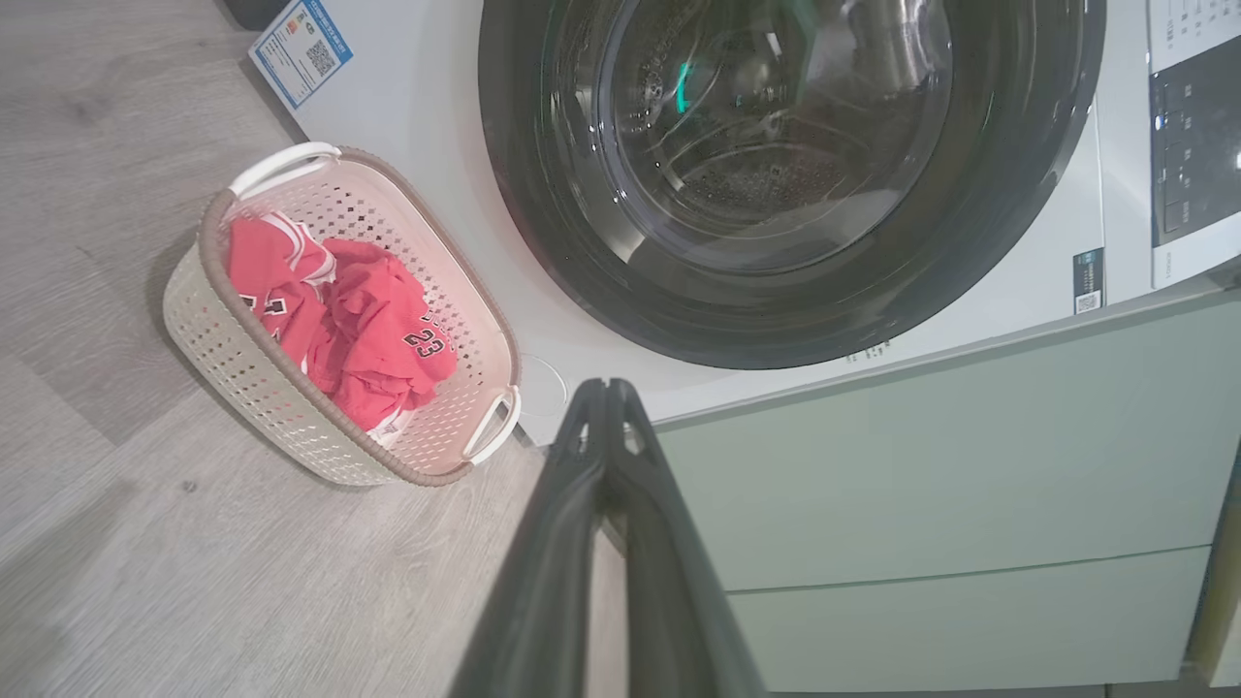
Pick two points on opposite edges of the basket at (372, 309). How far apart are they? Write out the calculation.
Real size ≈ 26.0 cm
Edges: (238, 410), (455, 248)
Size in pixels = √((455 - 238)² + (410 - 248)²) = 271 px
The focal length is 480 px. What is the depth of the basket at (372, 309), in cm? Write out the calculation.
Depth = focal length · real size / size in pixels = 480 · 26.0 / 271 = 46.1 cm
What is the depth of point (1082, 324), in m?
0.480
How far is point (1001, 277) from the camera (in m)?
0.456
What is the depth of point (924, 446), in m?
0.607
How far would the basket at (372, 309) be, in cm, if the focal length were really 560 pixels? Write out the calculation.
Depth = focal length · real size / size in pixels = 560 · 26.0 / 271 = 53.7 cm
